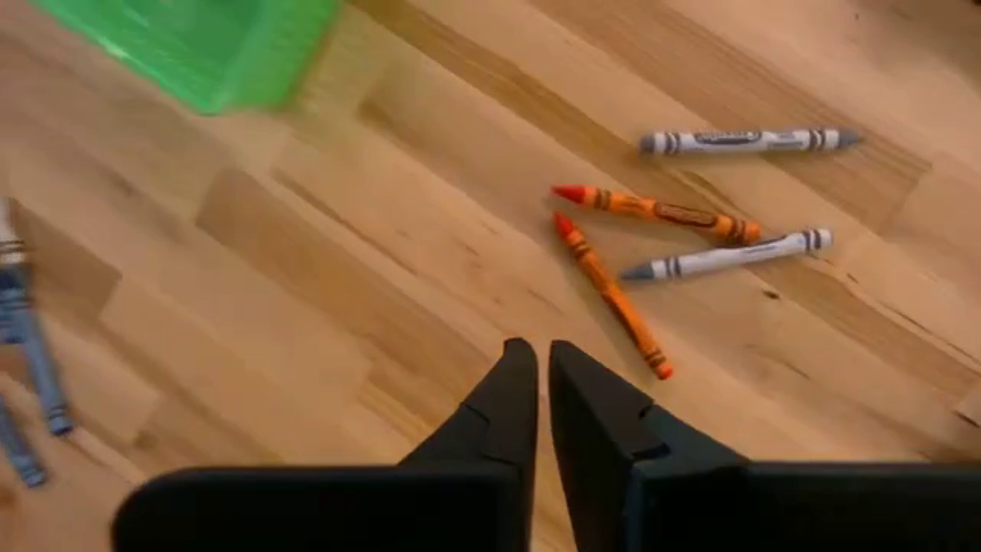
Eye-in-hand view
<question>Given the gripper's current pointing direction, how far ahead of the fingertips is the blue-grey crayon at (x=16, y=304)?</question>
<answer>5.7 in</answer>
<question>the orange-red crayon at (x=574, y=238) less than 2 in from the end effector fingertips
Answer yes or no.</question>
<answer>no</answer>
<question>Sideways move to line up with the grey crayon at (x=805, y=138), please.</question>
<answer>right 4.9 in</answer>
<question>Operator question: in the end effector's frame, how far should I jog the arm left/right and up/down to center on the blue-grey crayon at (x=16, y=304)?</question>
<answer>left 10.6 in and down 2.0 in</answer>
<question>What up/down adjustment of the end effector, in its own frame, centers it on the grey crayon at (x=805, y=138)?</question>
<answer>up 1.4 in</answer>
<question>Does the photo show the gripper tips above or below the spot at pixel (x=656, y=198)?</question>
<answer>below</answer>
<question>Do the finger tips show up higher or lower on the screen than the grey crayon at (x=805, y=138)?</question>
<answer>lower</answer>
